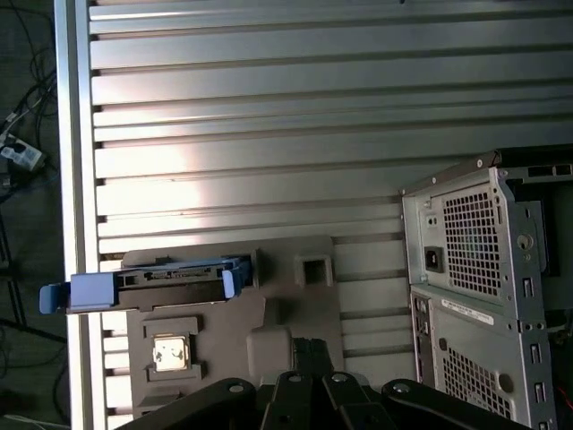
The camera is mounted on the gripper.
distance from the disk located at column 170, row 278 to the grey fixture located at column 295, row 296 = 17.5 cm
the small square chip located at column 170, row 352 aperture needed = 3.4 cm
